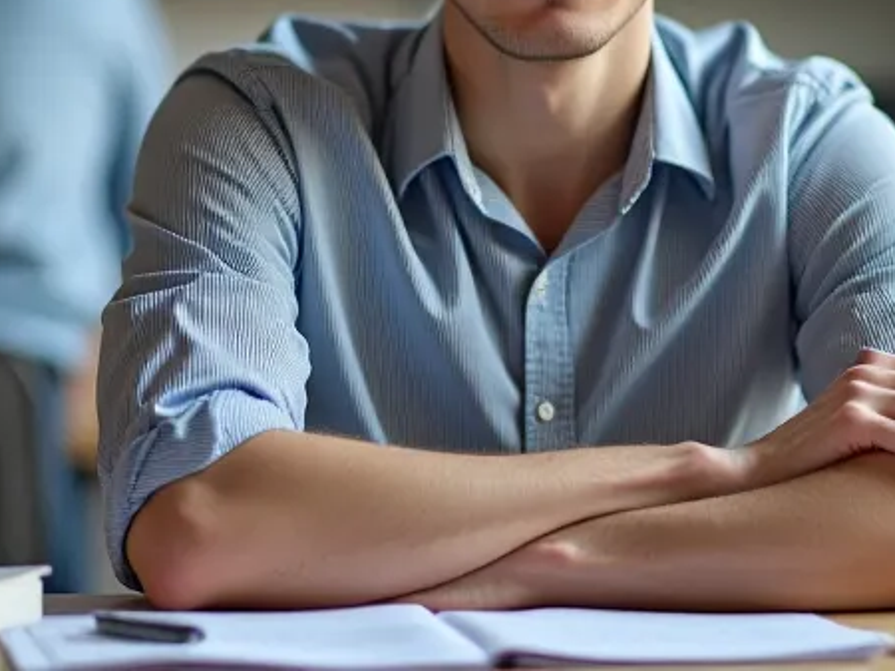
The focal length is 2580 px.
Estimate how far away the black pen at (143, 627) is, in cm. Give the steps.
Edges: (94, 625), (204, 633)
True span across the line of sight: about 5.9 cm
Apparent span = sqrt((204 - 94)^2 + (633 - 625)^2) = 110 px
Distance from the camera = focal length * true span / apparent span = 2580 * 5.9 / 110 = 138.4 cm
